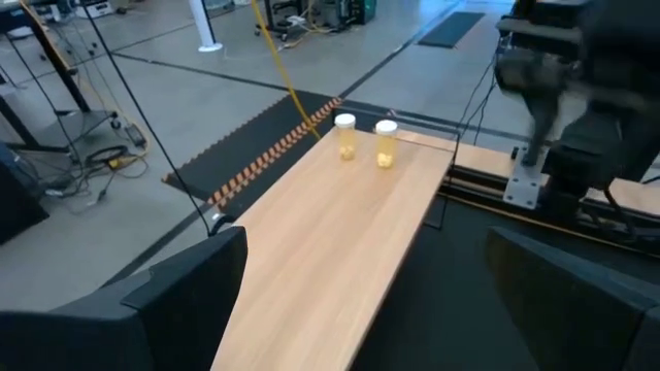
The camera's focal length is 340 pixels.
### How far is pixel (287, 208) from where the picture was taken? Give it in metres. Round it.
Depth: 0.41 metres.

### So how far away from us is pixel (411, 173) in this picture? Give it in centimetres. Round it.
Maybe 45 centimetres.

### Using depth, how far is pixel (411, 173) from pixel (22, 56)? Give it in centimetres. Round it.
461 centimetres

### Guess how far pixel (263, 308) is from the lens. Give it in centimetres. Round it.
It's roughly 31 centimetres from the lens.

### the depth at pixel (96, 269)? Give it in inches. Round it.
Close to 65 inches.

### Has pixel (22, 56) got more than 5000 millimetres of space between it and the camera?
no

